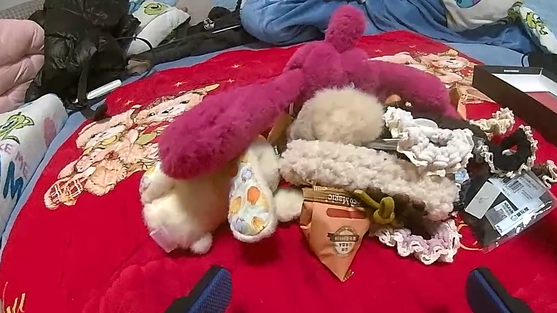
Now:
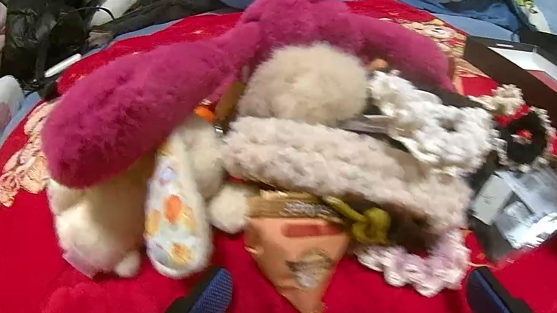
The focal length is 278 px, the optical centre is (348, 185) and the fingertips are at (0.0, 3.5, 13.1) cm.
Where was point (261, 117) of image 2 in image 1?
[308, 139]
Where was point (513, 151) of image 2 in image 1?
[500, 161]
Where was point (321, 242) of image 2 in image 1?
[351, 222]
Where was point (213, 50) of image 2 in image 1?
[273, 91]
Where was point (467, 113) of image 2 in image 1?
[456, 133]
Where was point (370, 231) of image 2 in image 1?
[384, 213]
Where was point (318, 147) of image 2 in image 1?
[349, 159]
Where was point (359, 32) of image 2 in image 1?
[377, 75]
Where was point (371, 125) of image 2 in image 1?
[385, 145]
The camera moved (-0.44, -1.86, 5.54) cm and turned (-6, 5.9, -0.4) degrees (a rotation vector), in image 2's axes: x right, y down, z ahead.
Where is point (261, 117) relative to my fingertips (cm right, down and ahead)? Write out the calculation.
Match in image 1: (308, 139)
Lens distortion: too large to triangulate
Depth by eye ~ 13.5 cm
Right of the camera ~ -4.5 cm
Down from the camera ~ -3.5 cm
From the fingertips = (right, down, depth) - fingertips = (-4.5, -3.5, 13.5) - (0.0, 3.5, 13.1) = (-4.5, -7.0, 0.4) cm
If I closed now, would that point be between the fingertips? no
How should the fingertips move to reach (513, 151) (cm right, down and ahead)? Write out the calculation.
Match in image 1: (500, 161)
Lens distortion: noticeable, but triangulation still works here
Without the rotation = (500, 161) rotated by (6, -5.9, 0.4) degrees = (467, 134)
Parallax in x = 467 - 513 = -46 px
Pixels from centre = 467 - 348 = 119 px
Depth = (focal length * move right - pixels from centre * move ahead) / parallax = (278 * (-0.44) - 119 * 5.54) / (-46) = (-122.32 - 659.26) / (-46) = -781.58 / (-46) = 17.0 cm
Right of the camera ~ 11.6 cm
Down from the camera ~ -2.4 cm
From the fingertips = (right, down, depth) - fingertips = (11.6, -2.4, 17.0) - (0.0, 3.5, 13.1) = (11.6, -5.9, 3.9) cm
If I closed now, would that point be between the fingertips? no
